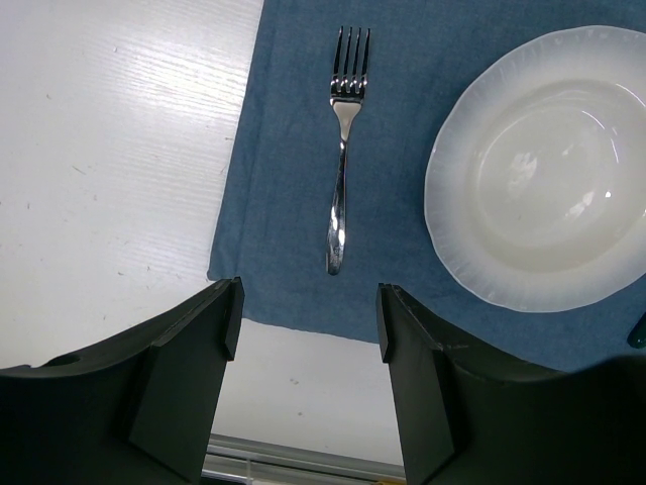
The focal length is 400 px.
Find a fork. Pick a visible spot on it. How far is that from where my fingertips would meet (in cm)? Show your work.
Where the fingertips would meet: at (306, 290), depth ≈ 14.9 cm
Fork: at (346, 90), depth ≈ 29.7 cm
Ahead = object depth − fingertip depth = 29.7 − 14.9 = 14.8 cm
Right of the fingertips ≈ 2.4 cm
Down from the fingertips ≈ -13.4 cm
Distance = √(ahead² + right² + down²) = √(14.8² + 2.4² + (-13.4)²) = 20.1 cm
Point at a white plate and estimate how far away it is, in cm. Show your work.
Position in the image: (535, 197)
Edge pixels: (535, 39), (535, 311)
Size in pixels = 311 − 39 = 272 px
Actual size ≈ 20.1 cm
Distance = focal length × actual size / size in pixels = 400 × 20.1 / 272 = 29.6 cm
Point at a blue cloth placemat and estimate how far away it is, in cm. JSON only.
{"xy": [431, 45], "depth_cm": 28.8}
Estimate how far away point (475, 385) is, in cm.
5.8
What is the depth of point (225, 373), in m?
0.386
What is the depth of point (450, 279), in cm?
34.6
